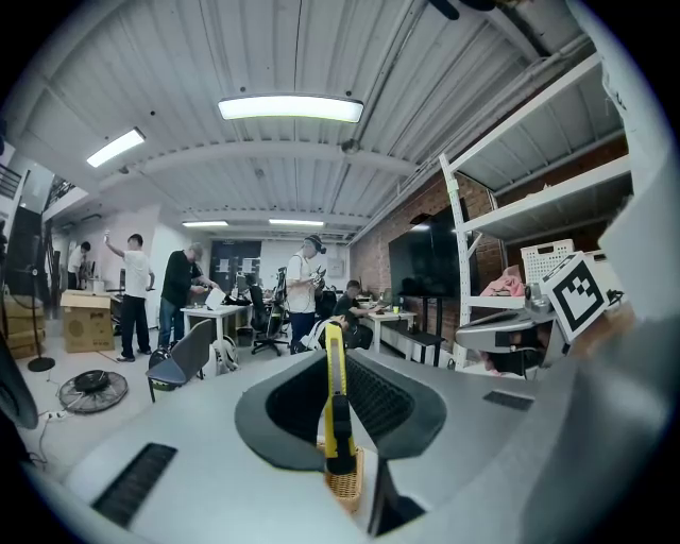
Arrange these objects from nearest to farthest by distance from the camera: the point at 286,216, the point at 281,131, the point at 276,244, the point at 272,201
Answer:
the point at 281,131
the point at 272,201
the point at 286,216
the point at 276,244

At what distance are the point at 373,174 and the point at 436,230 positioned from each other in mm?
1731

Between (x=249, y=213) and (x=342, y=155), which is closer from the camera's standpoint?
(x=342, y=155)

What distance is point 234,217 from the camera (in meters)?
3.339

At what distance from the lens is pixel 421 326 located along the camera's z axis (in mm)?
1878

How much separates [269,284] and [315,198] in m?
2.932

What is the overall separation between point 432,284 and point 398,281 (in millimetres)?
578

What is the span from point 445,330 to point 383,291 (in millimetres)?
1586

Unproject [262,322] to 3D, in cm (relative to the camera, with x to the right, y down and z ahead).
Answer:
(-111.7, 73.2, 225.7)

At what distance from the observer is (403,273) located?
176.7 centimetres

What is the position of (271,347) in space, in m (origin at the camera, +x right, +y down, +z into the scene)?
(-1.134, 1.286, 2.541)

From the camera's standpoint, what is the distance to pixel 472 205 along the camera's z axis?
1234mm

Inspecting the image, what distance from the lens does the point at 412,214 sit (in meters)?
2.203

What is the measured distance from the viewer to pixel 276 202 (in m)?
3.221

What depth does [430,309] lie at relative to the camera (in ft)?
5.929

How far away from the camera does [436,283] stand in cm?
125.2

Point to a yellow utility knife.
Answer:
(336, 398)

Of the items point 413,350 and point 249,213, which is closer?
point 413,350
